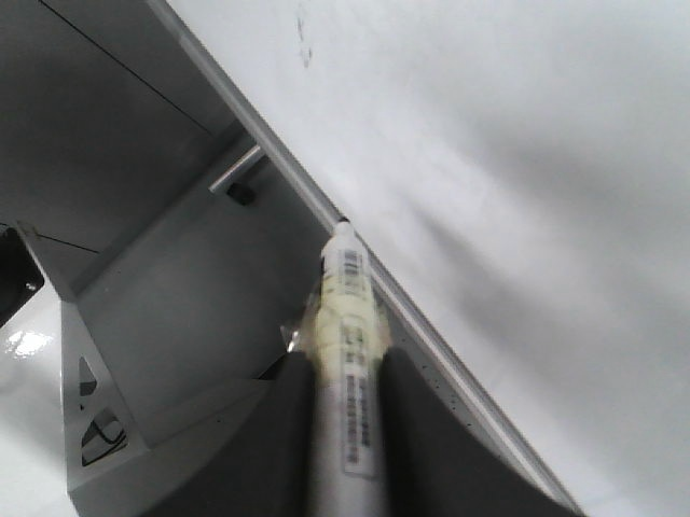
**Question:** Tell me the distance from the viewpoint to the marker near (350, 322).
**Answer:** Maybe 12.2 centimeters.

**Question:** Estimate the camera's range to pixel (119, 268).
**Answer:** Around 144.8 centimeters.

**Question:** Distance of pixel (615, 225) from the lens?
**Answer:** Approximately 16.6 centimeters.

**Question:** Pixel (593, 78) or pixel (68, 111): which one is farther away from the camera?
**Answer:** The more distant is pixel (68, 111).

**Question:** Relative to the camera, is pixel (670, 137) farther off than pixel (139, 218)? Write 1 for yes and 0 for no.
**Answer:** 0

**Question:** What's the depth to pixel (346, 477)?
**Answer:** Somewhere near 8.7 centimeters.

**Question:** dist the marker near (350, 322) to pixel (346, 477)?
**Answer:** Estimated: 4.0 centimeters.

